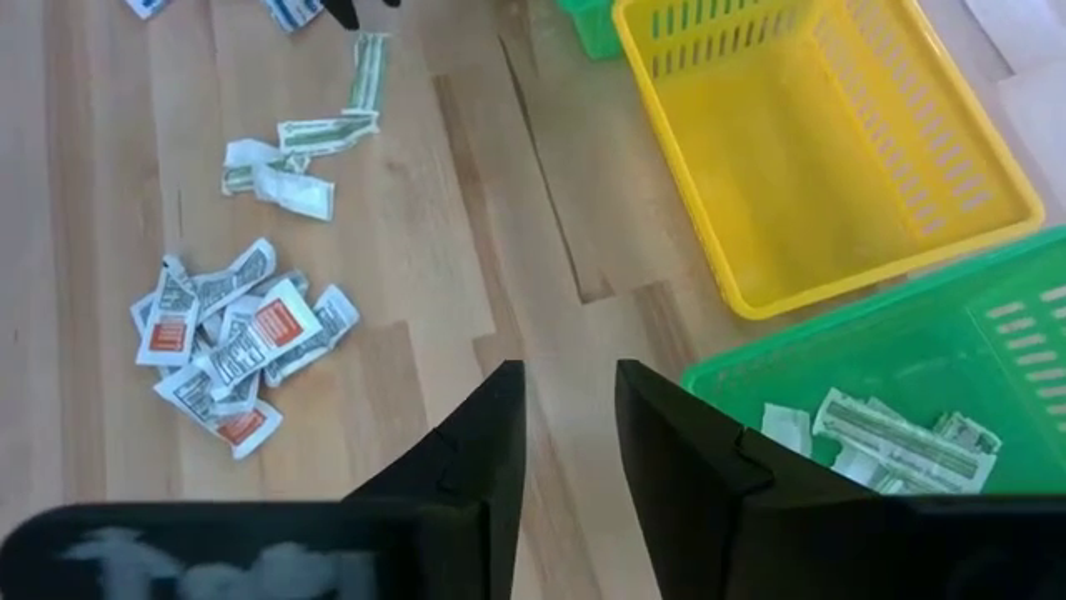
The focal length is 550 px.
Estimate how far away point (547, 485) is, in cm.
24.8
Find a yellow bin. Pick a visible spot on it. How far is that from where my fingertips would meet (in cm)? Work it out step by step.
Where the fingertips would meet: at (583, 389), depth ≈ 10.9 cm
Yellow bin: at (816, 132), depth ≈ 26.5 cm
Forward = object depth − fingertip depth = 26.5 − 10.9 = 15.6 cm
Right of the fingertips ≈ 13.0 cm
Down from the fingertips ≈ -9.9 cm
Straight-line distance = √(forward² + right² + down²) = √(15.6² + 13.0² + (-9.9)²) = 22.6 cm
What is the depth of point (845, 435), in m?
0.228
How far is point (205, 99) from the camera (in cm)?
33.5
